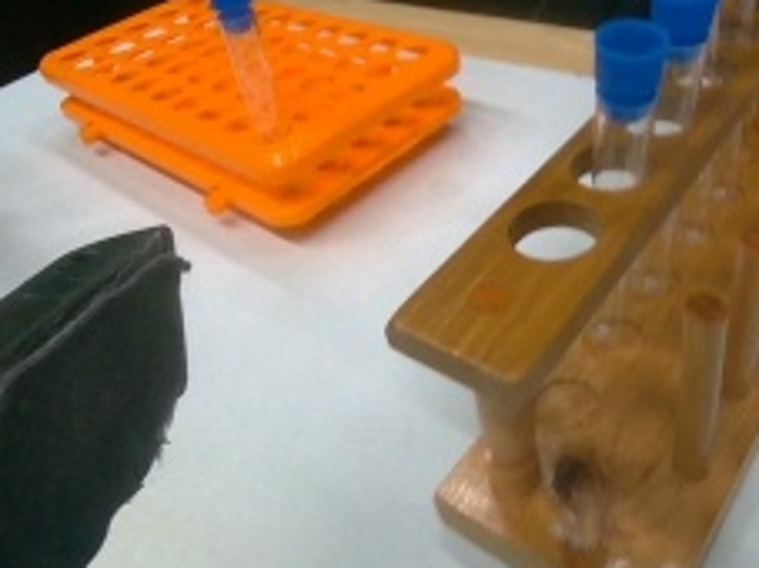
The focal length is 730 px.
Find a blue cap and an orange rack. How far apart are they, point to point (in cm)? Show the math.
Blue cap: pixel (633, 41), depth ≈ 16.7 cm
Orange rack: pixel (366, 98), depth ≈ 33.1 cm
Gap in the image plane ≈ 8.3 cm
Depth gap = 33.1 - 16.7 = 16.4 cm
Total distance = √(gap in the image plane² + depth gap²) = √(8.3² + 16.4²) = 18.4 cm
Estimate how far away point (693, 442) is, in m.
0.185
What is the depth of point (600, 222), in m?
0.177
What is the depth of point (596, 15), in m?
1.688
